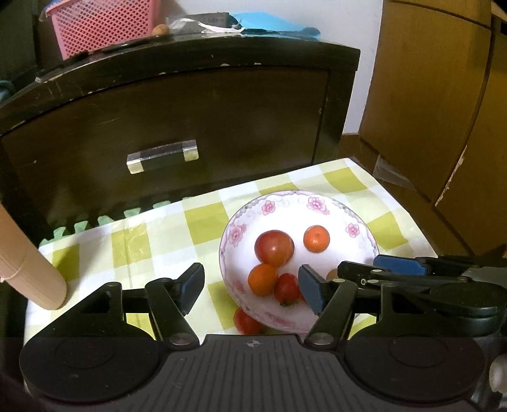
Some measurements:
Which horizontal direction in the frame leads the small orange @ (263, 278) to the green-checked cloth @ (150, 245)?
left
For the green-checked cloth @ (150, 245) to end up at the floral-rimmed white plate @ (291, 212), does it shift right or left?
right
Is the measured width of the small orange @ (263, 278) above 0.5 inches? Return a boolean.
true
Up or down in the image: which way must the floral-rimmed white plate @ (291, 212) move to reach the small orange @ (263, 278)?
down
